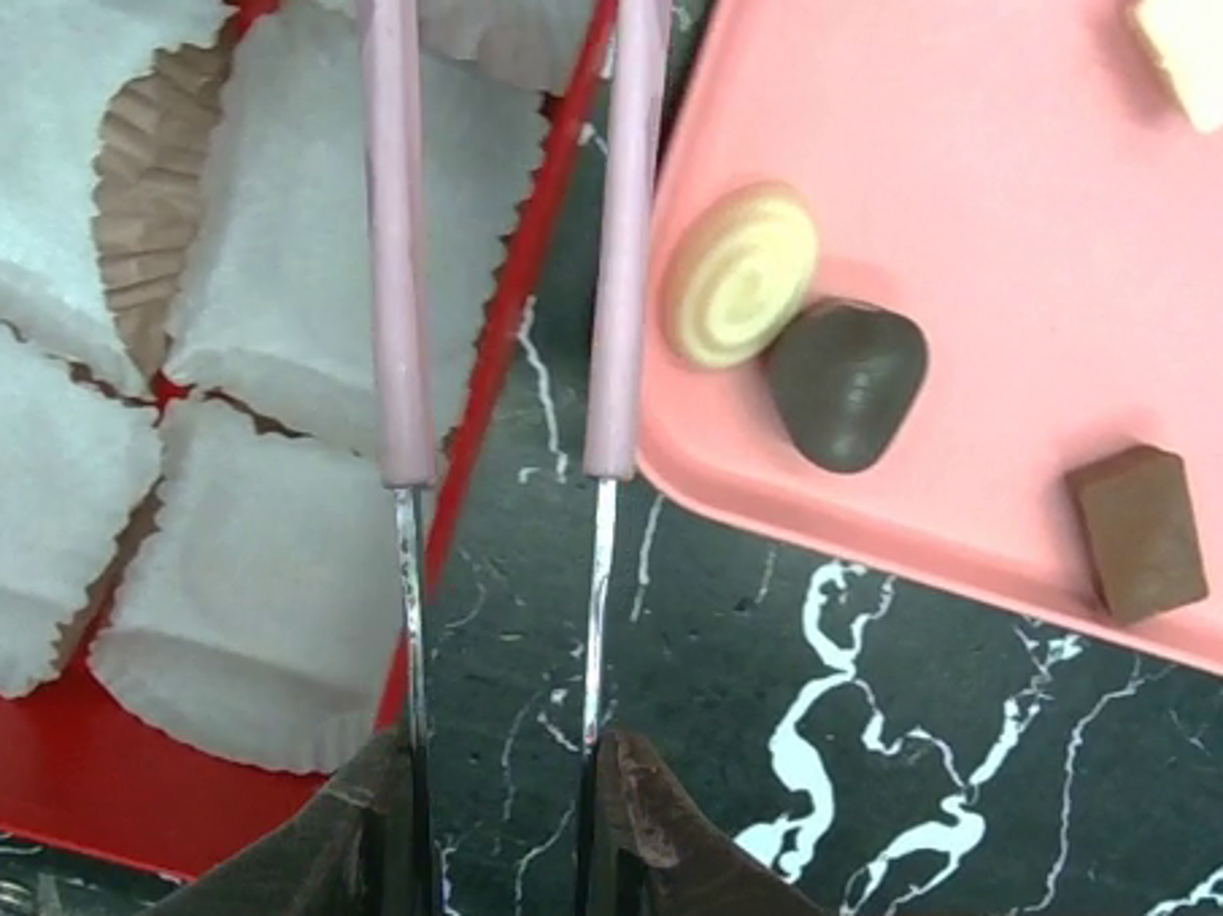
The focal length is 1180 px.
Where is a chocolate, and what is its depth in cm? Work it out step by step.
Pixel: (1132, 498)
Endpoints: (1087, 547), (1192, 519)
Apparent span = √((1192 − 1087)² + (547 − 519)²) = 109 px
Real span ≈ 2.2 cm
Depth = focal length × real span / apparent span = 1180 × 2.2 / 109 = 23.8 cm
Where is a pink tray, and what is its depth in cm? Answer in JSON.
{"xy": [1189, 293], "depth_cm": 24.1}
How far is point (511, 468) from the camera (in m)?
0.264
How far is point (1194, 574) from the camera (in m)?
0.251
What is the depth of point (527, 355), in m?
0.252
